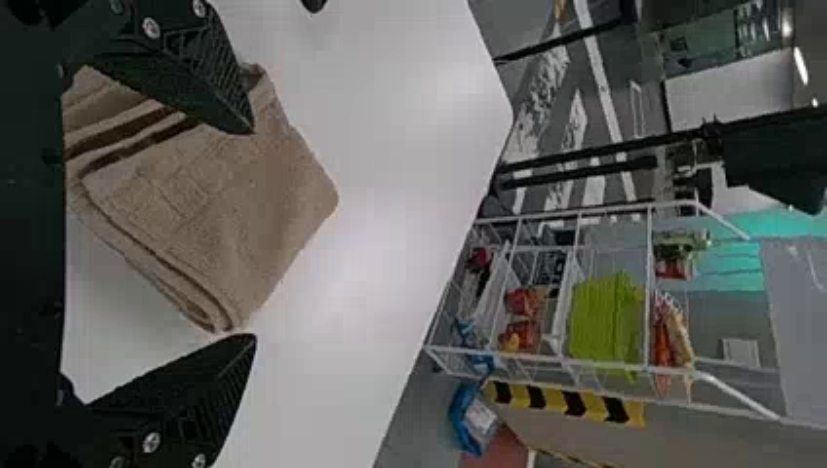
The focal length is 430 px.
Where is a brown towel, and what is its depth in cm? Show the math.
Position in the image: (207, 201)
Opposite edges: (117, 248), (268, 80)
Size in pixels = √((268 − 117)² + (248 − 80)²) = 226 px
True size ≈ 16.8 cm
Distance = focal length × true size / size in pixels = 430 × 16.8 / 226 = 32.0 cm
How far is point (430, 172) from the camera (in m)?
0.629
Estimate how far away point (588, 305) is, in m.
1.610
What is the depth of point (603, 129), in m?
5.220
